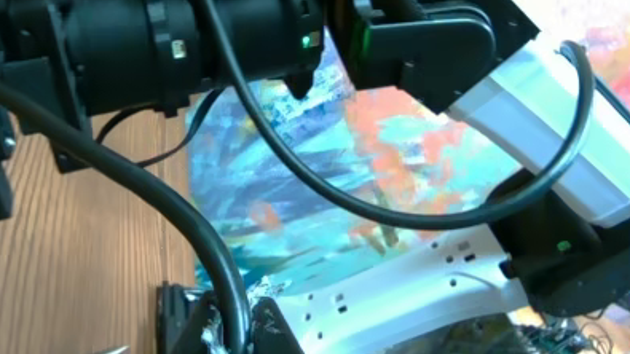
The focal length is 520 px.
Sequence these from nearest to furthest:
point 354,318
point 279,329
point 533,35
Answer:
1. point 279,329
2. point 533,35
3. point 354,318

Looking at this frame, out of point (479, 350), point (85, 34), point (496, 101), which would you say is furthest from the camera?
point (479, 350)

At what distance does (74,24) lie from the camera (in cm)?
18.1

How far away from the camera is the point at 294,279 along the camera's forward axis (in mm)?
1402

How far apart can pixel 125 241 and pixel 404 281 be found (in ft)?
1.196

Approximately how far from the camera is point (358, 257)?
4.559ft

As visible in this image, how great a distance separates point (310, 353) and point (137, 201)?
0.368 meters

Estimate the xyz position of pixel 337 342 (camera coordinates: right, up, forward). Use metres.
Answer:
(0.016, -0.127, 0.417)

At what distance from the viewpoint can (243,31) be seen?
0.676ft

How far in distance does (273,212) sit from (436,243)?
0.788 meters

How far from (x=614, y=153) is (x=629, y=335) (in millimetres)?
1671

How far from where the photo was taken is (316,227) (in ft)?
4.148

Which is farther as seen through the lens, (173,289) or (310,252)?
(310,252)

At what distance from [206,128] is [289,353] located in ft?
3.077

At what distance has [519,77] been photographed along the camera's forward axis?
0.269m

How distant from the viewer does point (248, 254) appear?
4.214 ft

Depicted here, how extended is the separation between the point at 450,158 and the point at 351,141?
24.7 cm

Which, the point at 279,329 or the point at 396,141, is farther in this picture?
the point at 396,141

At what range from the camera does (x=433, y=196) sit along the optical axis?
4.206ft

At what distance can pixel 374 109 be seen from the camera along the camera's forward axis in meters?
1.054

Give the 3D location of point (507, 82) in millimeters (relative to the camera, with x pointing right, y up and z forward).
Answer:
(95, 48, 268)

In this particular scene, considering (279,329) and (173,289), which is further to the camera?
(173,289)

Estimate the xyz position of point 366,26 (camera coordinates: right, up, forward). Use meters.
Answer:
(0.020, 0.059, 0.203)
